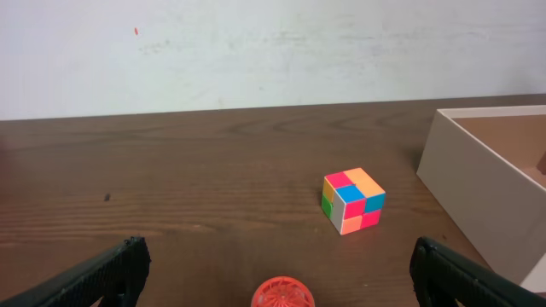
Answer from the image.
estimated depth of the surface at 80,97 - 22.5 in
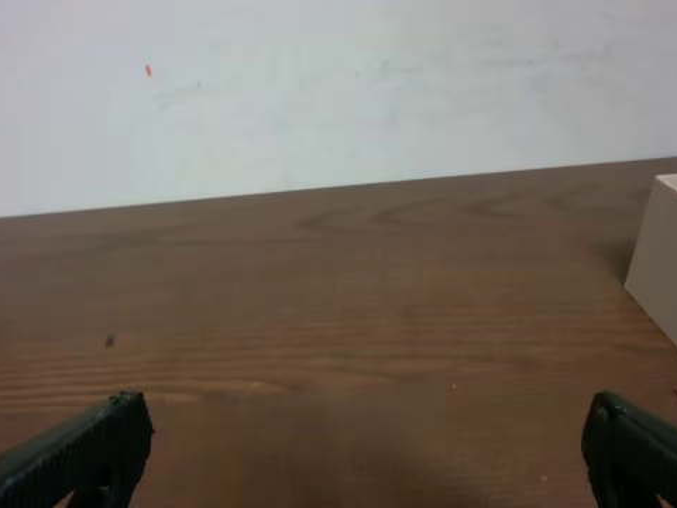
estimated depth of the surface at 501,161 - 23.6 in
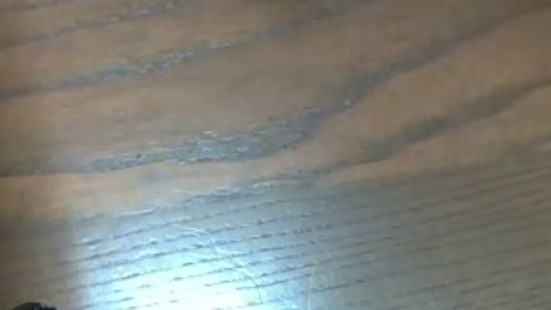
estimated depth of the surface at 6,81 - 8.1 in
